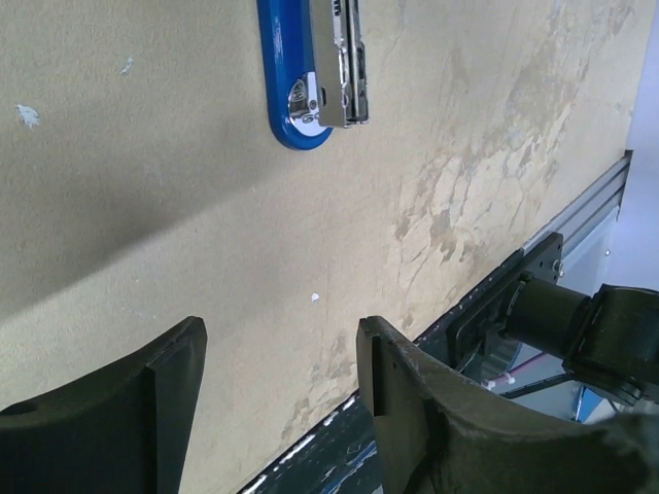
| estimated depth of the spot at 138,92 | 15.7 centimetres |
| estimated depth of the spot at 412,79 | 25.9 centimetres |
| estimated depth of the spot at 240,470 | 25.6 centimetres |
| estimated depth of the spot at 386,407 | 11.3 centimetres |
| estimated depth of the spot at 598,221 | 57.7 centimetres |
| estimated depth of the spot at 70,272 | 15.9 centimetres |
